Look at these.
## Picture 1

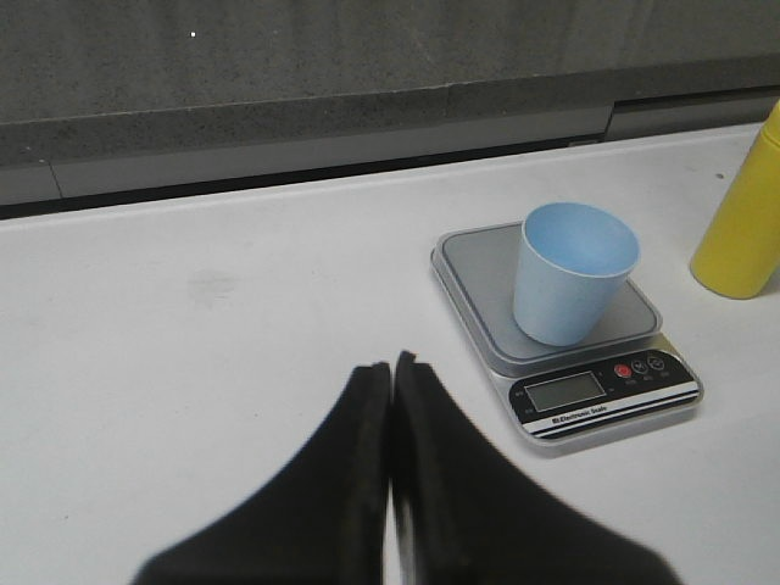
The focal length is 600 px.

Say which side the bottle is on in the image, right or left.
right
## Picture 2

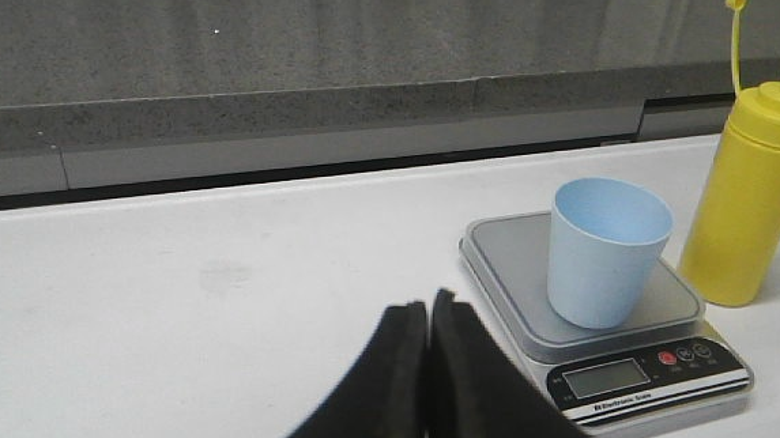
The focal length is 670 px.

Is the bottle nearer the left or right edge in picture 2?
right
